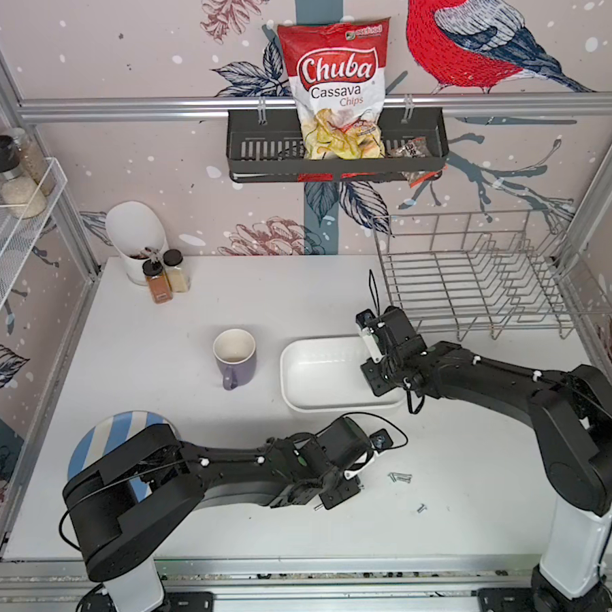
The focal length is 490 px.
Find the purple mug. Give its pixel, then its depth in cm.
(234, 349), 98.8 cm
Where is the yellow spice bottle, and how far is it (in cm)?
(180, 280), 114.7 cm
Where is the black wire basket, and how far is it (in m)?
(265, 148), 0.951 m
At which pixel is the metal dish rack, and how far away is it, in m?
(497, 274), 1.129 m
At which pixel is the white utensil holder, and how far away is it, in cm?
(139, 232), 112.9 cm
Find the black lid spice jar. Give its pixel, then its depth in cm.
(1, 155), 79.9 cm
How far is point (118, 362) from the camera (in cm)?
106.2
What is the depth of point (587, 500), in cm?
50.6
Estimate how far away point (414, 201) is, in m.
1.170
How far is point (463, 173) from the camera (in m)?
1.122
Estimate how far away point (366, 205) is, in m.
1.188
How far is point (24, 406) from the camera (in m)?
1.001
